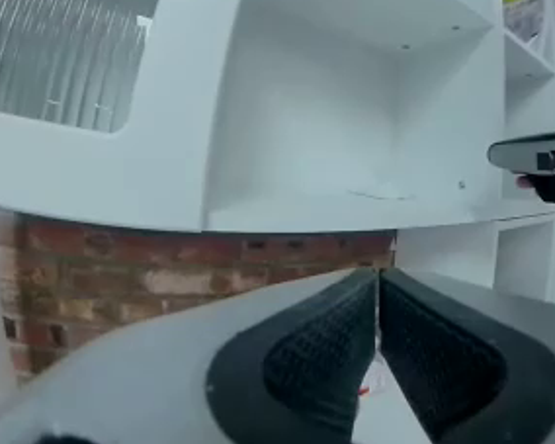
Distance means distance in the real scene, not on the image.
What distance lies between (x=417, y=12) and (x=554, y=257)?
609mm

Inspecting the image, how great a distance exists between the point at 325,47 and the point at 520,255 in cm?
64.4

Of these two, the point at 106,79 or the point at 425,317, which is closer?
the point at 425,317

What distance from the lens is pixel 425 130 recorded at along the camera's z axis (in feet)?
1.567

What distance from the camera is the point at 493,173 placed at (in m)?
0.360

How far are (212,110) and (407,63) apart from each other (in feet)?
1.614

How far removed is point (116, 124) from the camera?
0.197 metres

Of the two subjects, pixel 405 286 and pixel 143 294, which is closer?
pixel 405 286

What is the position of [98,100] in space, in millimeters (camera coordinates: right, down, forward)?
(-128, -73, 190)

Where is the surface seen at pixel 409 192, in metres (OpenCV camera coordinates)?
(0.249, -0.047, 0.530)

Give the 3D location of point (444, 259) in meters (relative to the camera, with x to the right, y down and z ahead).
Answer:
(0.284, 0.080, 0.477)

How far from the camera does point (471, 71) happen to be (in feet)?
1.189

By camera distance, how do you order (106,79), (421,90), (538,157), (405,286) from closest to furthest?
(405,286), (106,79), (538,157), (421,90)

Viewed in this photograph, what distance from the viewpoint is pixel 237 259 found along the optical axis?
590mm

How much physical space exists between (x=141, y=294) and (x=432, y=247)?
52.2 centimetres

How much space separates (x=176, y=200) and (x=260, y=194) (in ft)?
0.959

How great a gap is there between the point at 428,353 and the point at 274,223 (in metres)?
0.184

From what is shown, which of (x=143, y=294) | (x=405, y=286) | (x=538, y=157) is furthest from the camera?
(x=143, y=294)

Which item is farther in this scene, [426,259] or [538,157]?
[426,259]

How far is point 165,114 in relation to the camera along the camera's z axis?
0.653 ft

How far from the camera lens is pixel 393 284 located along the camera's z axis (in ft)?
0.334

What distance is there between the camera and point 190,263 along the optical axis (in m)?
0.564

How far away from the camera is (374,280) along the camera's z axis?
0.109 metres
